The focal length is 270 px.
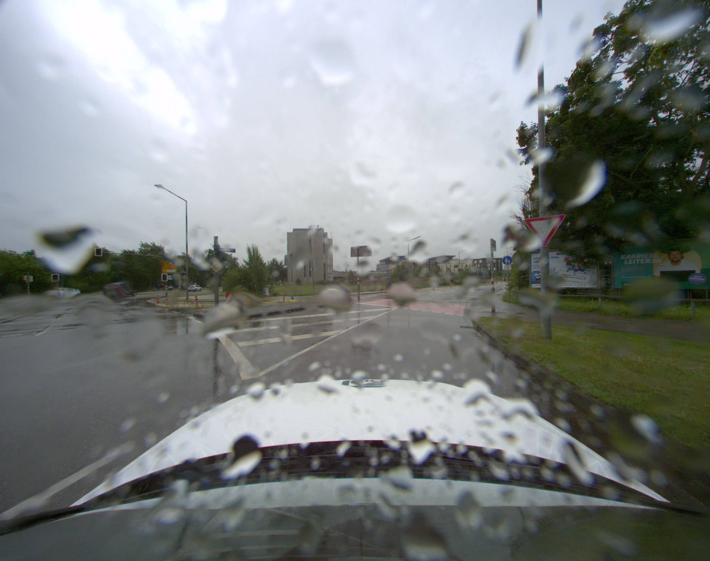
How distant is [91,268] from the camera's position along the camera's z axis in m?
53.2

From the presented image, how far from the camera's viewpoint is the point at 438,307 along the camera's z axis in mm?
15272

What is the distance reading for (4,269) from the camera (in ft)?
144

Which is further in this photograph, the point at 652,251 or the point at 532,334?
the point at 652,251

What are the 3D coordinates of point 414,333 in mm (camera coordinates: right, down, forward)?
(1629, 1611, 7958)

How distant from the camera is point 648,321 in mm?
9034

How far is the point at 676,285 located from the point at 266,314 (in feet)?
70.7

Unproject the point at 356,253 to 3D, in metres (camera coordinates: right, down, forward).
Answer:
(-0.30, -2.01, 21.11)

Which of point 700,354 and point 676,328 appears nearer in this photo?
point 700,354

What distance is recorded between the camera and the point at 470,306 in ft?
52.4

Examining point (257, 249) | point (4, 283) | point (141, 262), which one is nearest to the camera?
point (257, 249)

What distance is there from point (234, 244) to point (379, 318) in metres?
8.21

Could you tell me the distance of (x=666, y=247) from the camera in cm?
1350

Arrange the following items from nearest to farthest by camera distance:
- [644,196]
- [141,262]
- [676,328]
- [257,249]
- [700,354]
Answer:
[700,354] → [676,328] → [644,196] → [257,249] → [141,262]

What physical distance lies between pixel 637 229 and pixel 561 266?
4.83 metres

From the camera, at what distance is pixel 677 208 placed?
14.9 metres

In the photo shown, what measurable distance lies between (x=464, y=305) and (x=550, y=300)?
15.7ft

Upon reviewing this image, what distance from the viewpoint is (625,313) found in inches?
415

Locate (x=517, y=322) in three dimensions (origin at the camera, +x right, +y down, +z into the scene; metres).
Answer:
(5.63, 1.52, 9.48)

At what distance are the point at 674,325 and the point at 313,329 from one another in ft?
37.0

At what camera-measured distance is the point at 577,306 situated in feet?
40.2

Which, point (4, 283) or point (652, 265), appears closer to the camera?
point (652, 265)

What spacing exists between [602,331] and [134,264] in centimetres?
8446
